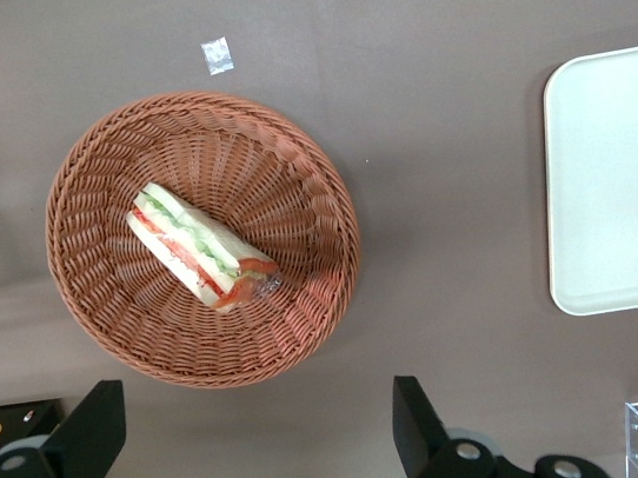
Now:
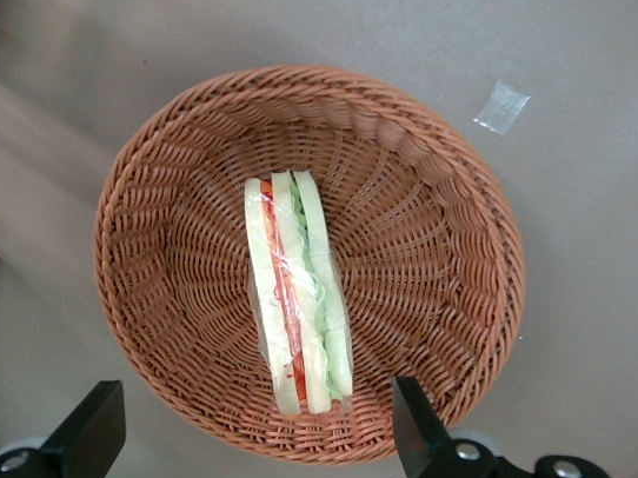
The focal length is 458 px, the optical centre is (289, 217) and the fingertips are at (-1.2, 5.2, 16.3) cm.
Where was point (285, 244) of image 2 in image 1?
[161, 227]
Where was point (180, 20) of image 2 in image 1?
[28, 171]
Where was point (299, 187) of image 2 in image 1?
[151, 195]
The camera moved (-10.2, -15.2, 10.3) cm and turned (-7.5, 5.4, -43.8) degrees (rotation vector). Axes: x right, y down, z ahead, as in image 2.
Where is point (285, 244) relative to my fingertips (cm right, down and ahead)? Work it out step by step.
Same point in image 1: (161, 227)
Lens distortion: small
With the camera's turn undone = (161, 227) rotated by (7.5, -5.4, 43.8) degrees = (167, 59)
Parallax in y = 59 - 244 = -185 px
Pixels from centre = 59 - 217 = -158 px
Depth = (focal length * move down - pixels from centre * move ahead) / parallax = (458 * (-15.2) - (-158) * 10.3) / (-185) = (-6961.6 - (-1627.4)) / (-185) = -5334.2 / (-185) = 28.8 cm
Right of the camera = (x - centre x) * depth / focal length = (285 - 289) * 28.8 / 458 = -0.3 cm
Down from the camera = (y - centre y) * depth / focal length = (244 - 217) * 28.8 / 458 = 1.7 cm
From the fingertips = (right, down, depth) - fingertips = (-0.3, 1.7, 28.8) - (-1.2, 5.2, 16.3) = (0.9, -3.5, 12.5) cm
Between the fingers? no
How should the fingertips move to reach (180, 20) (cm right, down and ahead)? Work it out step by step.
Same point in image 1: (28, 171)
Lens distortion: small
With the camera's turn undone = (28, 171) rotated by (7.5, -5.4, 43.8) degrees = (98, -94)
Parallax in y = -94 - 20 = -114 px
Pixels from centre = -94 - 217 = -311 px
Depth = (focal length * move down - pixels from centre * move ahead) / parallax = (458 * (-15.2) - (-311) * 10.3) / (-114) = (-6961.6 - (-3203.3)) / (-114) = -3758.3 / (-114) = 33.0 cm
Right of the camera = (x - centre x) * depth / focal length = (180 - 289) * 33.0 / 458 = -7.9 cm
Down from the camera = (y - centre y) * depth / focal length = (20 - 217) * 33.0 / 458 = -14.2 cm
From the fingertips = (right, down, depth) - fingertips = (-7.9, -14.2, 33.0) - (-1.2, 5.2, 16.3) = (-6.7, -19.4, 16.7) cm
Between the fingers? no
